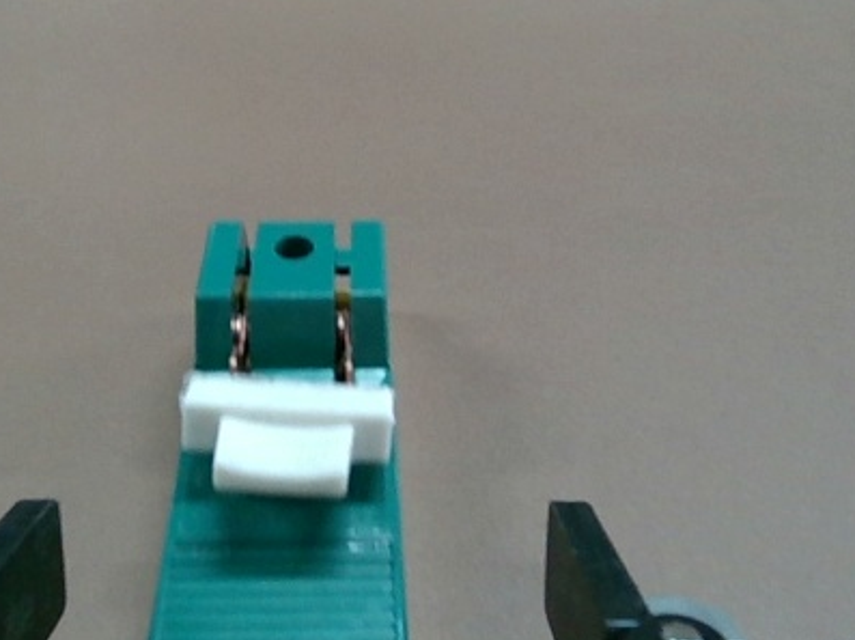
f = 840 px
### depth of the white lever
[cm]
14.5 centimetres

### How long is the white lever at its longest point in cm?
3.7 centimetres

